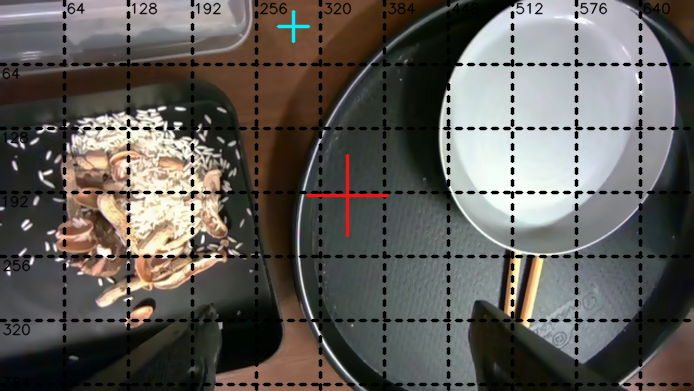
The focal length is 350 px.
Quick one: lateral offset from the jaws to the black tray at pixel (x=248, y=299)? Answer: left by 7.5 centimetres
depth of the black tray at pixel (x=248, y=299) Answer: 26.7 centimetres
